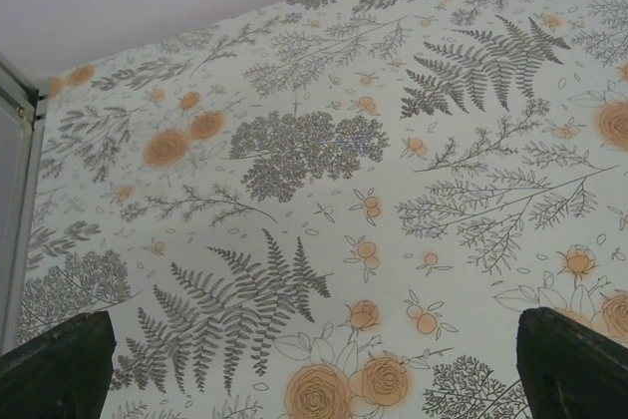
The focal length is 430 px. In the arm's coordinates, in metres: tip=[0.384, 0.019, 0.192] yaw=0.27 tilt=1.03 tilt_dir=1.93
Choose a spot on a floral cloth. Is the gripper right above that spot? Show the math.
Floral cloth: pixel (404, 159)
Going straight down, the gripper lands at: (365, 412)
Offset right in the image ~ 0.042 m
Offset up in the image ~ 0.170 m
Image right, in the arm's axes = (cos(yaw), sin(yaw)) = (cos(0.27), sin(0.27)) = (0.964, 0.267)
Image up, in the arm's axes = (-sin(yaw), cos(yaw)) = (-0.267, 0.964)
Move = offset right * image right + offset up * image up = 0.042 * (0.964, 0.267) + 0.170 * (-0.267, 0.964) = (-0.005, 0.175) m
New position = tip + move = (0.384, 0.019) + (-0.005, 0.175) = (0.379, 0.194) m
Distance to move = sqrt((-0.005)**2 + 0.175**2) = 0.175 m
Lined up (within 0.02 m)? 0.175 >= 0.02, so no
